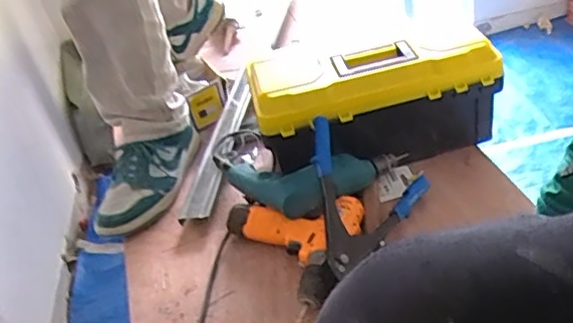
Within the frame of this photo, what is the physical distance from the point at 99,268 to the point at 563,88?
183.4 centimetres

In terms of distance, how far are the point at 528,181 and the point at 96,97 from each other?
4.803 feet

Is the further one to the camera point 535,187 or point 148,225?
point 535,187

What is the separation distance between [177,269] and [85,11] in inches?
15.23

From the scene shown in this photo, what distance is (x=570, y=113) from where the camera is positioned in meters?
2.044

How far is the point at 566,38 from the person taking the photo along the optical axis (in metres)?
2.513

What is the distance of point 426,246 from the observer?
0.300 meters

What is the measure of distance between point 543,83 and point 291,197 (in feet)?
5.996

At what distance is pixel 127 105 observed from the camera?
3.251 feet

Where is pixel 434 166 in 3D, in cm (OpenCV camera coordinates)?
(25.0, 0.8, 95.1)

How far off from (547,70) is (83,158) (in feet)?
6.252

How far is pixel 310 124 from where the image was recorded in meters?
0.883

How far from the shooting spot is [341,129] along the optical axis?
887mm

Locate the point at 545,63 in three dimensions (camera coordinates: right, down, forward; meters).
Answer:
(1.146, -0.435, 2.409)

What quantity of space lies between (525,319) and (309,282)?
1.723 feet

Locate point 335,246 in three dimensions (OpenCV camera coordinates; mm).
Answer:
(68, 113, 774)

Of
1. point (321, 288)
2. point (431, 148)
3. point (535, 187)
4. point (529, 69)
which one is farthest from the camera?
point (529, 69)

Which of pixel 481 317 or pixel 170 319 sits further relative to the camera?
pixel 170 319

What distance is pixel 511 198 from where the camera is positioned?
853 millimetres

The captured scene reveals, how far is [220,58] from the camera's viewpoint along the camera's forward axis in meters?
1.432

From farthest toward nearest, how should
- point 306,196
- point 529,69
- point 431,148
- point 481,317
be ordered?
point 529,69 → point 431,148 → point 306,196 → point 481,317

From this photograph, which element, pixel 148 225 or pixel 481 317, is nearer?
pixel 481 317

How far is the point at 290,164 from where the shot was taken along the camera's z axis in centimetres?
89.7
